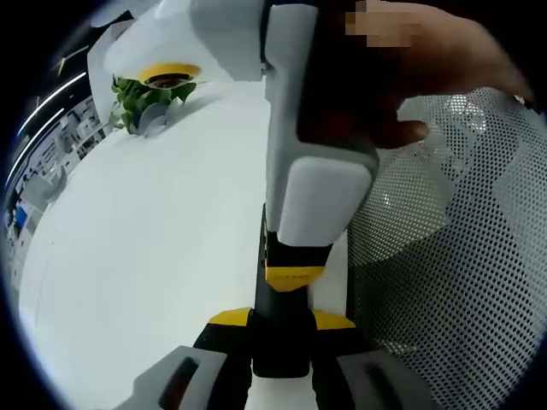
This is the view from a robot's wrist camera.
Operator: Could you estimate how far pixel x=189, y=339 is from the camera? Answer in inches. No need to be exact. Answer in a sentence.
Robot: Pixel x=189, y=339 lies at roughly 4 inches from the camera.
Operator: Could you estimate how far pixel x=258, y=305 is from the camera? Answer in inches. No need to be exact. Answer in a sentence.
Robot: Pixel x=258, y=305 lies at roughly 4 inches from the camera.
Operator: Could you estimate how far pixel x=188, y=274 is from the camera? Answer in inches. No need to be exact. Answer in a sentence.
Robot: Pixel x=188, y=274 lies at roughly 6 inches from the camera.
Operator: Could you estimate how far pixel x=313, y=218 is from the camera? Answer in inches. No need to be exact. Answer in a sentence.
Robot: Pixel x=313, y=218 lies at roughly 2 inches from the camera.
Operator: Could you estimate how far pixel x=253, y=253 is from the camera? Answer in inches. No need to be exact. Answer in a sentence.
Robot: Pixel x=253, y=253 lies at roughly 6 inches from the camera.
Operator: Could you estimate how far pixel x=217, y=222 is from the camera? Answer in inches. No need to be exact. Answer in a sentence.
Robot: Pixel x=217, y=222 lies at roughly 7 inches from the camera.
